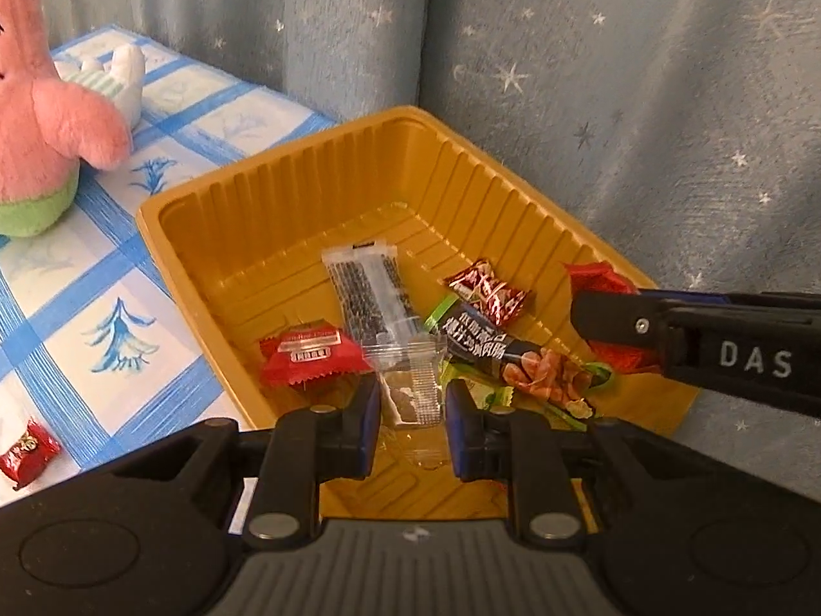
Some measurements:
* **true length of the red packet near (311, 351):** 4.4 centimeters
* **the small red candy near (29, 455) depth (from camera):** 17.8 centimeters
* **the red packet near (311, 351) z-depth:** 21.9 centimeters
